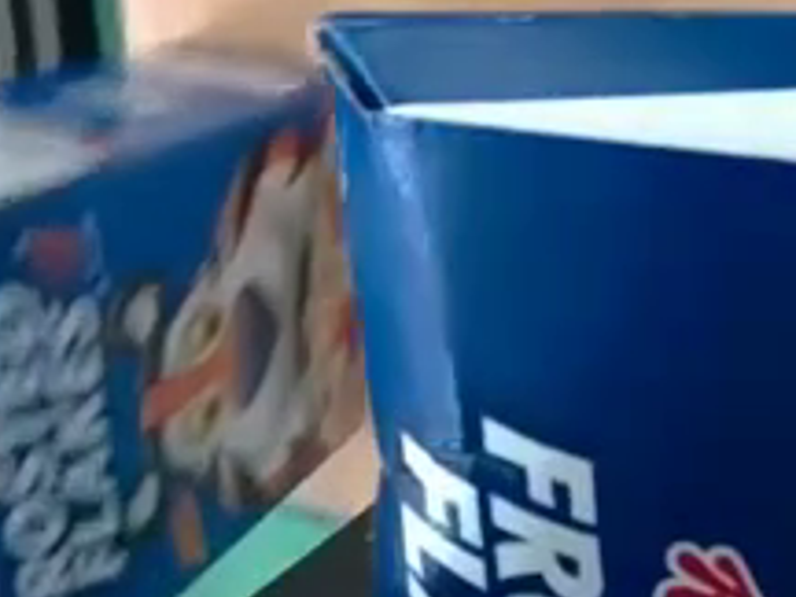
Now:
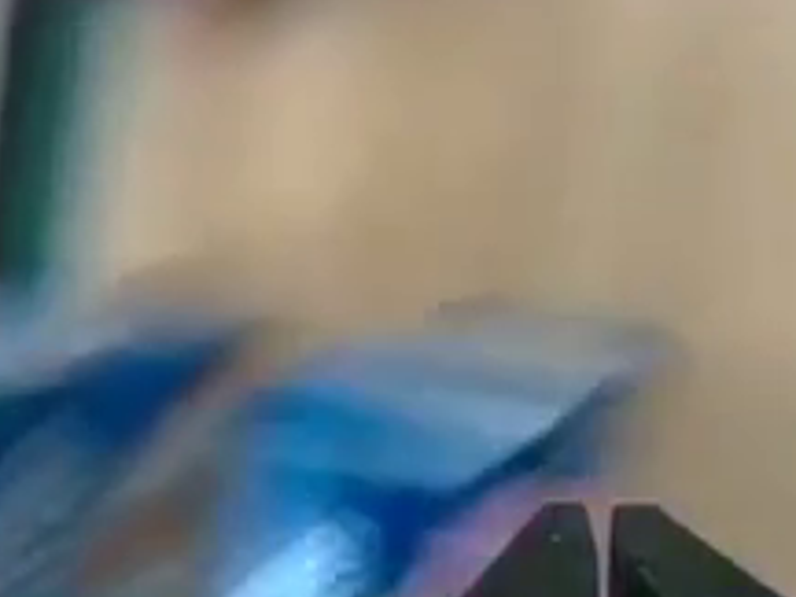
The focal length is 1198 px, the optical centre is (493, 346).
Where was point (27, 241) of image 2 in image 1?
[88, 1]
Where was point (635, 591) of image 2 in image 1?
on the gripper
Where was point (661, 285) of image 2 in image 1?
out of view
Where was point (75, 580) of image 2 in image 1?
[145, 422]
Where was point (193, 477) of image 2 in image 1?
[290, 269]
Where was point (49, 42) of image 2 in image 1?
out of view
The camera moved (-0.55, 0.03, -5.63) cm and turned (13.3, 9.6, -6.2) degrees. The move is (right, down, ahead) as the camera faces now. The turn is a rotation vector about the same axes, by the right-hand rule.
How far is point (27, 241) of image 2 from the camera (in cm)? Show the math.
In image 1: (88, 1)
Lens distortion: small
Corrected for the turn = (88, 1) rotated by (-13.3, -9.6, 6.2) degrees = (-101, 221)
Disparity in x = -101 - 27 = -128 px
Pixels from centre = -101 - 493 = -594 px
Depth = (focal length * move right - pixels from centre * move ahead) / disparity = (1198 * (-0.55) - (-594) * (-5.63)) / (-128) = (-658.9 - 3344.22) / (-128) = -4003.12 / (-128) = 31.3 cm
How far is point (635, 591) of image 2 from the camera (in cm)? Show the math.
In image 1: it moves with the camera, so can't triangulate
Estimated depth ~ 8.9 cm
